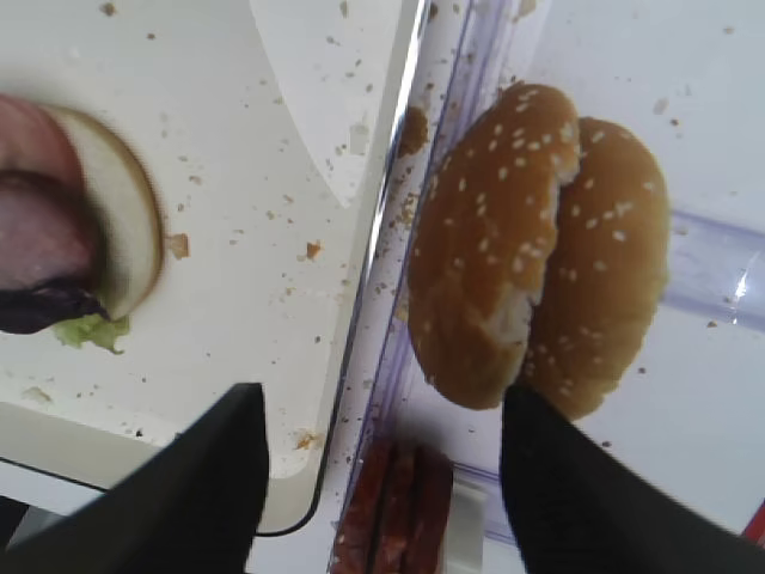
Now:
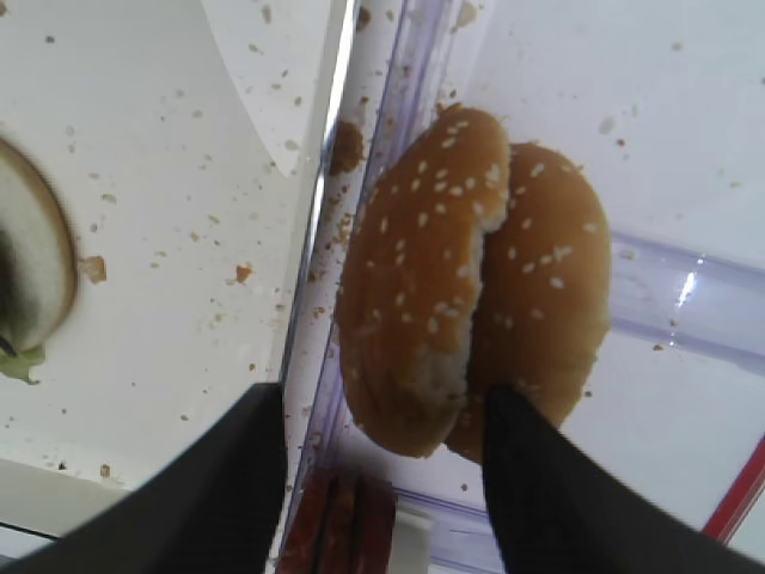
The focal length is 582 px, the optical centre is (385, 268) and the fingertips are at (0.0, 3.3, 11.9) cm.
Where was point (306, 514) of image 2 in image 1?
[368, 476]
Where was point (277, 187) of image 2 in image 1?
[347, 167]
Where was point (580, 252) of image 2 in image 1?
[640, 208]
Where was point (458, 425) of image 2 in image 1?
[522, 374]
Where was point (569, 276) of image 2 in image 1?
[630, 230]
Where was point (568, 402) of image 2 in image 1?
[628, 352]
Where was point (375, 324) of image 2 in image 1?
[456, 272]
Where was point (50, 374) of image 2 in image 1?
[134, 345]
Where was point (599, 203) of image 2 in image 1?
[657, 165]
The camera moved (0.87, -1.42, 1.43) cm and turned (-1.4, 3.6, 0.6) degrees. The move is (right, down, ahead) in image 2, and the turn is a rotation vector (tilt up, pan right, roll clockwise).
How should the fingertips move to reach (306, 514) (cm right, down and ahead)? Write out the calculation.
Same point in image 1: (368, 476)
Lens distortion: small
Corrected for the turn = (368, 476) rotated by (1.4, -3.6, -0.6) degrees = (334, 461)
Parallax in y = 461 - 514 = -53 px
Pixels from centre = 461 - 268 = 193 px
Depth = (focal length * move down - pixels from centre * move ahead) / parallax = (582 * (-1.42) - 193 * 1.43) / (-53) = (-826.44 - 275.99) / (-53) = -1102.43 / (-53) = 20.8 cm
Right of the camera = (x - centre x) * depth / focal length = (306 - 385) * 20.8 / 582 = -2.8 cm
Down from the camera = (y - centre y) * depth / focal length = (514 - 268) * 20.8 / 582 = 8.8 cm
From the fingertips = (right, down, depth) - fingertips = (-2.8, 8.8, 20.8) - (0.0, 3.3, 11.9) = (-2.8, 5.5, 8.9) cm
If I closed now, would that point be between the fingertips? no
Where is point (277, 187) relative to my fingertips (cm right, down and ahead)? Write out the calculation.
Same point in image 1: (347, 167)
Lens distortion: small
Corrected for the turn = (347, 167) rotated by (1.4, -3.6, -0.6) degrees = (309, 152)
Parallax in y = 152 - 187 = -35 px
Pixels from centre = 152 - 268 = -116 px
Depth = (focal length * move down - pixels from centre * move ahead) / parallax = (582 * (-1.42) - (-116) * 1.43) / (-35) = (-826.44 - (-165.88)) / (-35) = -660.56 / (-35) = 18.9 cm
Right of the camera = (x - centre x) * depth / focal length = (277 - 385) * 18.9 / 582 = -3.5 cm
Down from the camera = (y - centre y) * depth / focal length = (187 - 268) * 18.9 / 582 = -2.6 cm
From the fingertips = (right, down, depth) - fingertips = (-3.5, -2.6, 18.9) - (0.0, 3.3, 11.9) = (-3.5, -5.9, 7.0) cm
If I closed now, would that point be between the fingertips? no
